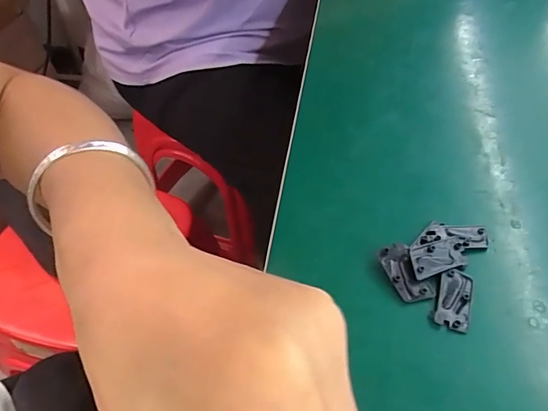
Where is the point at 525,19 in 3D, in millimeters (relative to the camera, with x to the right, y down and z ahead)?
(229, -170, 399)

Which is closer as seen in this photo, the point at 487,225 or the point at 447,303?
the point at 447,303

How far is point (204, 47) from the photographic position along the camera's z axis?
24.02 inches

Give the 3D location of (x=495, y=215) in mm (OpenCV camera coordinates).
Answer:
(131, 6, 259)

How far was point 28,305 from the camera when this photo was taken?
59.7 centimetres

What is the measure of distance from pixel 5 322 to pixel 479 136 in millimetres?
598

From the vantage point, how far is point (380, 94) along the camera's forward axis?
0.351m

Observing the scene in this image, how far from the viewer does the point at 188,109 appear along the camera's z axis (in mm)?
688

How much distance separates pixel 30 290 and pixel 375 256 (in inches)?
21.03

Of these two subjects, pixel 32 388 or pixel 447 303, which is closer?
pixel 447 303

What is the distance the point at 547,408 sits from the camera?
0.191 metres

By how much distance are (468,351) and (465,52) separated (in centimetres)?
25.8

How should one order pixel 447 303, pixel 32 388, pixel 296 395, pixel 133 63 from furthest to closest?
1. pixel 133 63
2. pixel 32 388
3. pixel 447 303
4. pixel 296 395

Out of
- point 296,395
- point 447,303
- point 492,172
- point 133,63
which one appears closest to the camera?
point 296,395

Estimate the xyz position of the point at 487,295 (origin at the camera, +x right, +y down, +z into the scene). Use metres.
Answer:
(0.109, 0.046, 0.225)

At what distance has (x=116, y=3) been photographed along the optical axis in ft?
2.101

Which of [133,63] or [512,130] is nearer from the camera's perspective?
[512,130]

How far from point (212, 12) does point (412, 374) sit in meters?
0.537

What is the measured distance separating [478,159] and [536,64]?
0.129 metres

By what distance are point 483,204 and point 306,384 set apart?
202 mm

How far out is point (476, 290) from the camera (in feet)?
0.745

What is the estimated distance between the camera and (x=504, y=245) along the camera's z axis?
245 millimetres

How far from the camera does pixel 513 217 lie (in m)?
0.257
